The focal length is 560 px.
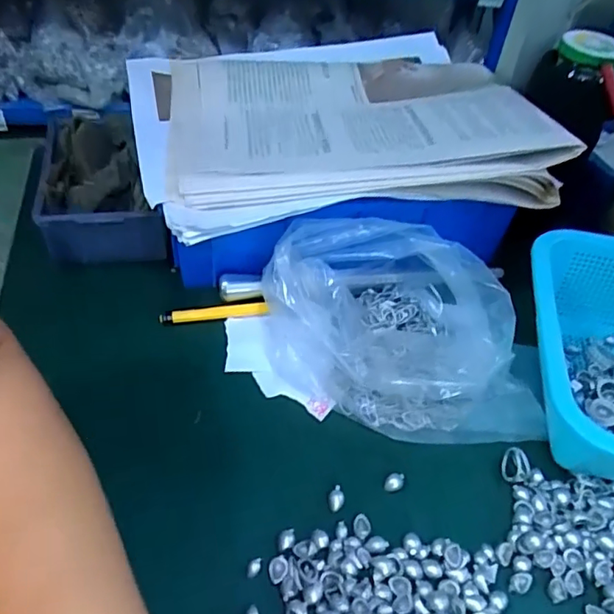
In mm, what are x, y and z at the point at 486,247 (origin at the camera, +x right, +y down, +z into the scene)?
(150, -50, 466)

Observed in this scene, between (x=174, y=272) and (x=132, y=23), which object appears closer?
(x=174, y=272)

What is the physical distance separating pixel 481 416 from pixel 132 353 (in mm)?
244

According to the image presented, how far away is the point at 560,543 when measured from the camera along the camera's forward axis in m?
0.319

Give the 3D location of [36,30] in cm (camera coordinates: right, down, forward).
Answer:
(-110.9, -113.3, 228.5)

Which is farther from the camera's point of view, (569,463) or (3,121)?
(3,121)

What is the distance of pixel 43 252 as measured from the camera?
0.417 m

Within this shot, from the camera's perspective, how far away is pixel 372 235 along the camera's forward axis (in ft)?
1.304

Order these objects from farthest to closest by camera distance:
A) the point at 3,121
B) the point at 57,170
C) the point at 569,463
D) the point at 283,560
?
1. the point at 3,121
2. the point at 57,170
3. the point at 569,463
4. the point at 283,560

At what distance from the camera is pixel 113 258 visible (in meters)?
0.441

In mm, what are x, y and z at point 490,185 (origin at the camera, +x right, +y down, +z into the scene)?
(127, -84, 386)

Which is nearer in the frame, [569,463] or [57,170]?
[569,463]

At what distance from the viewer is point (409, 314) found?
1.301 ft

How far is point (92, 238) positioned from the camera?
42.4 centimetres

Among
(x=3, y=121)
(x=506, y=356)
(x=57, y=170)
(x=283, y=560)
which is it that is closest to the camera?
(x=283, y=560)

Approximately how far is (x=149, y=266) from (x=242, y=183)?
132mm

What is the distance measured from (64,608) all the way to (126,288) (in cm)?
26.4

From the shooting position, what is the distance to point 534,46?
1.499 feet

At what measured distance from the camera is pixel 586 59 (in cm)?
41.7

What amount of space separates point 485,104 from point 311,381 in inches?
9.86

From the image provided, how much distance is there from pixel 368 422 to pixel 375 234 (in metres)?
0.131

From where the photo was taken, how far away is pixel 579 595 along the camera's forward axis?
0.996 feet

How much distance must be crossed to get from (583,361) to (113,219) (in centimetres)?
36.5
